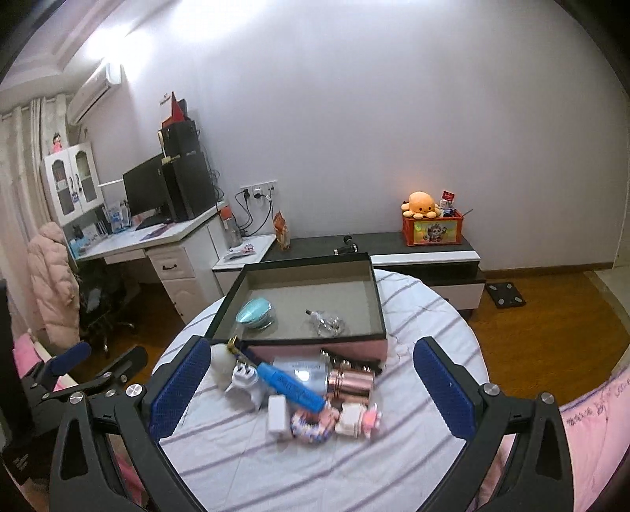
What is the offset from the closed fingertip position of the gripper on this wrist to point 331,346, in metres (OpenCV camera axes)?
(0.028, 0.068, 0.192)

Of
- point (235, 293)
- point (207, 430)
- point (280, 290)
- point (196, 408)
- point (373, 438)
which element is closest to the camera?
point (373, 438)

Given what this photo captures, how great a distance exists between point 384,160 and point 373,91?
0.412 metres

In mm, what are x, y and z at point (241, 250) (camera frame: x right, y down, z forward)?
(-414, -119, 1426)

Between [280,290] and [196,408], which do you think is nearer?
[196,408]

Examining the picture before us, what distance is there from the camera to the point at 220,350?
0.320m

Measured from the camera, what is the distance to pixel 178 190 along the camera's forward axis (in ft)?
3.823

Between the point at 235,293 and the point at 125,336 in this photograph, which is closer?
the point at 235,293

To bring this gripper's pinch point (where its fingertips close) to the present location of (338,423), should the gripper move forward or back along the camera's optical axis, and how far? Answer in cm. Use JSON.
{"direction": "forward", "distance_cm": 11.7}

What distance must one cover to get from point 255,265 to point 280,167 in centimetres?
100.6

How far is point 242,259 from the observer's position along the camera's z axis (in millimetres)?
1346

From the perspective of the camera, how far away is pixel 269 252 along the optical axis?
4.747 feet

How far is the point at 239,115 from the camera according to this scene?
1206mm

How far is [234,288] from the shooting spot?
0.482m

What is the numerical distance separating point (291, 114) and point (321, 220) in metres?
0.672

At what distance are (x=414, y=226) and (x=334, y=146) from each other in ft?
2.045

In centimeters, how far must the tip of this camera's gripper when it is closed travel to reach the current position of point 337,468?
20.3

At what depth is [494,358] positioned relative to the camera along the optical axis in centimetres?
91.7

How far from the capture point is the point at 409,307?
409 millimetres

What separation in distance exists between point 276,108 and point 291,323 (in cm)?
126.4

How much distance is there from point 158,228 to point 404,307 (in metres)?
1.459

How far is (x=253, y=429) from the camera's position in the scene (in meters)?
0.262

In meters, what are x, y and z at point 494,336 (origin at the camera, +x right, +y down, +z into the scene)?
(1.026, 0.371, 1.026)

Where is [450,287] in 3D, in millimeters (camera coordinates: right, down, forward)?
(727, 92, 1111)

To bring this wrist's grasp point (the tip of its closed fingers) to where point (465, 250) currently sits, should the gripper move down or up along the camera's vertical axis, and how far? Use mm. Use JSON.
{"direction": "up", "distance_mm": 139}

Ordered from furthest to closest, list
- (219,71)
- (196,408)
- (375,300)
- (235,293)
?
(219,71) > (235,293) > (375,300) > (196,408)

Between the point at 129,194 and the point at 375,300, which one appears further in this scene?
the point at 129,194
